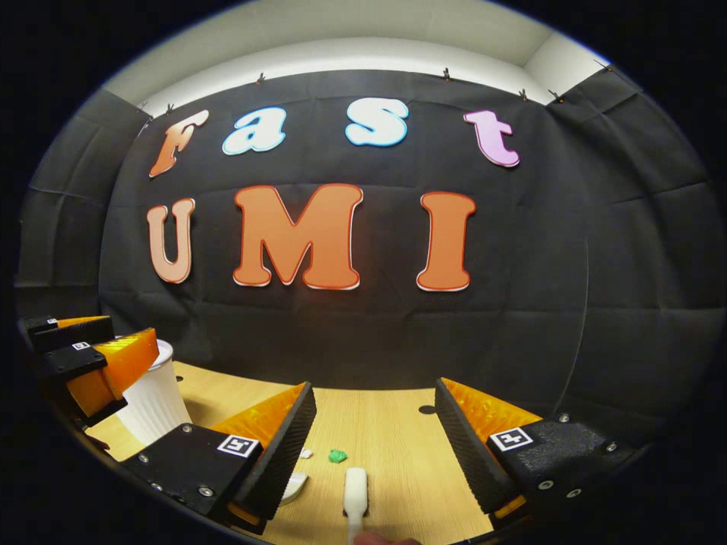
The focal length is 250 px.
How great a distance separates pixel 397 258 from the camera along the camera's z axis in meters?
0.618

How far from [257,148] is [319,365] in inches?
29.16

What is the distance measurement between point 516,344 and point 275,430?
760mm

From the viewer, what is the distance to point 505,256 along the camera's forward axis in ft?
2.004

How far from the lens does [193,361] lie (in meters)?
0.637

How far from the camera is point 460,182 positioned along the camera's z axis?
594 millimetres

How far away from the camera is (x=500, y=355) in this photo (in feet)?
2.081

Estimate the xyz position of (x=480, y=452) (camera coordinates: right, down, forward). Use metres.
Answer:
(0.042, 0.069, 0.057)

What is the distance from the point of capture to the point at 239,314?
0.654m

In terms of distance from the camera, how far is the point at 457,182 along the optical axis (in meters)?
0.595

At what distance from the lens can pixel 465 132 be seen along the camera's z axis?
22.86 inches

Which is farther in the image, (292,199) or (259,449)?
(292,199)

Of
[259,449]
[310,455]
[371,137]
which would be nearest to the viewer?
[259,449]

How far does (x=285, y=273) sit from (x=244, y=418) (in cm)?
56.4

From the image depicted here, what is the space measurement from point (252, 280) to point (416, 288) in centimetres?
43.6

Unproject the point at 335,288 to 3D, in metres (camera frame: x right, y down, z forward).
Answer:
(-0.071, 0.043, 0.623)

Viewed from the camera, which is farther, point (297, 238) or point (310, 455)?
point (297, 238)

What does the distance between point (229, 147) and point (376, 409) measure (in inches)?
38.30

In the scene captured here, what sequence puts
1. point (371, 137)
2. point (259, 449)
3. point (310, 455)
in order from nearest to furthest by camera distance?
1. point (259, 449)
2. point (310, 455)
3. point (371, 137)

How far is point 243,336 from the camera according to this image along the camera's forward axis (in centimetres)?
65.9

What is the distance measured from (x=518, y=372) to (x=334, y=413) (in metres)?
0.591

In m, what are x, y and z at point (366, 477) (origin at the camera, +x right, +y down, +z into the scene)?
(0.007, 0.383, 0.278)
